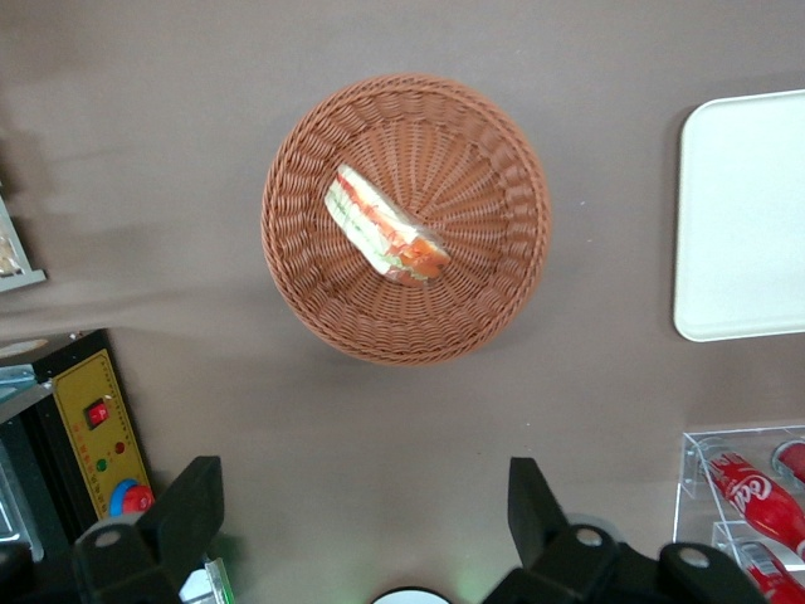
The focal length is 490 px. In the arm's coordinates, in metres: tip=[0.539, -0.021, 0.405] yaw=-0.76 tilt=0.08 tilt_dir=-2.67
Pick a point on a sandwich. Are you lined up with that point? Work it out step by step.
Sandwich: at (384, 230)
Spot straight below the gripper: (403, 267)
Gap right in the image ~ -0.014 m
Gap up in the image ~ 0.052 m
Image right, in the arm's axes = (cos(yaw), sin(yaw)) = (cos(-0.76), sin(-0.76)) = (0.725, -0.689)
Image up, in the arm's axes = (-sin(yaw), cos(yaw)) = (0.689, 0.725)
Move = gap right * image right + gap up * image up = -0.014 * (0.725, -0.689) + 0.052 * (0.689, 0.725) = (0.026, 0.047) m
New position = tip + move = (0.539, -0.021) + (0.026, 0.047) = (0.565, 0.026) m
Length of the move = sqrt(0.026**2 + 0.047**2) = 0.054 m
Lined up (within 0.02 m)? 0.054 >= 0.02, so no
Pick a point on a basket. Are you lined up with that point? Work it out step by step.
Basket: at (477, 162)
Spot straight below the gripper: (403, 267)
Gap right in the image ~ 0.079 m
Gap up in the image ~ 0.113 m
Image right, in the arm's axes = (cos(yaw), sin(yaw)) = (cos(-0.76), sin(-0.76)) = (0.725, -0.689)
Image up, in the arm's axes = (-sin(yaw), cos(yaw)) = (0.689, 0.725)
Move = gap right * image right + gap up * image up = 0.079 * (0.725, -0.689) + 0.113 * (0.689, 0.725) = (0.135, 0.027) m
New position = tip + move = (0.539, -0.021) + (0.135, 0.027) = (0.674, 0.006) m
Length of the move = sqrt(0.135**2 + 0.027**2) = 0.138 m
Lined up (within 0.02 m)? 0.138 >= 0.02, so no
